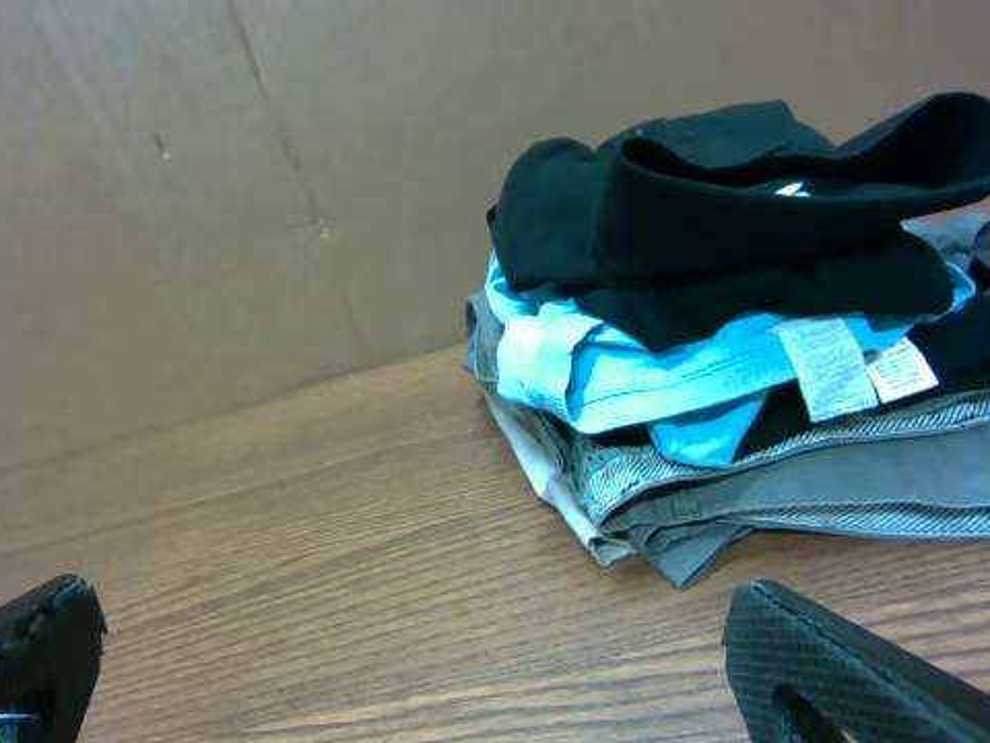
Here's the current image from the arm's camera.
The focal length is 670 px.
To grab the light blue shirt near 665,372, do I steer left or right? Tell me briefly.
right

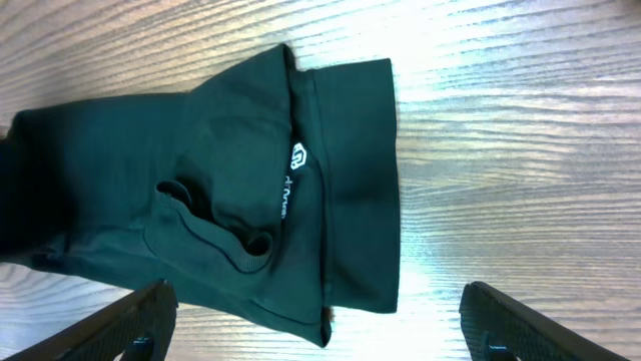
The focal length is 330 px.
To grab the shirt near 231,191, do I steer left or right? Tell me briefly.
left

